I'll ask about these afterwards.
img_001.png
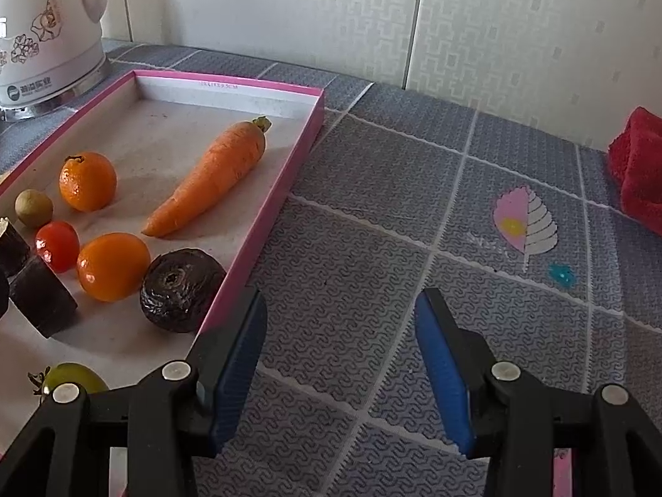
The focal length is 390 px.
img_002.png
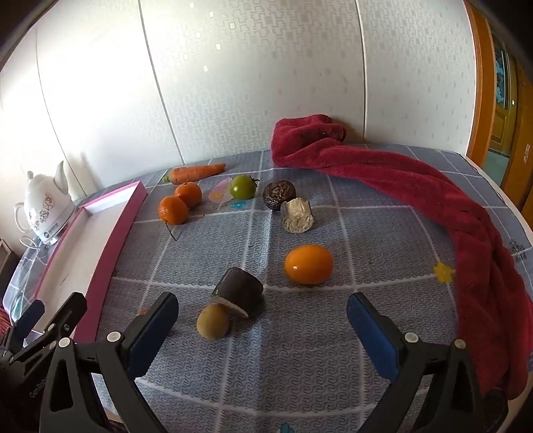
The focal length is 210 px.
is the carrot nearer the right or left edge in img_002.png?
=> left
